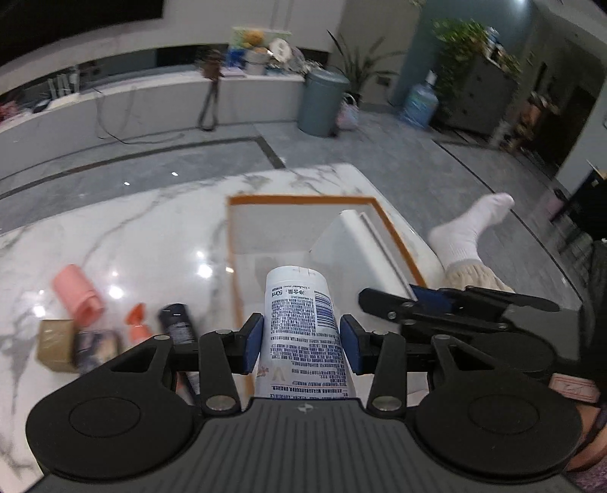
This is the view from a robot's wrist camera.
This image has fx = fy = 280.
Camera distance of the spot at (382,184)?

146.1 cm

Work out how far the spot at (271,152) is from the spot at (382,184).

62.1 cm

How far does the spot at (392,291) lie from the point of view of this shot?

18.3 cm

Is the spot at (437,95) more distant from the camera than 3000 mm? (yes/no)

no

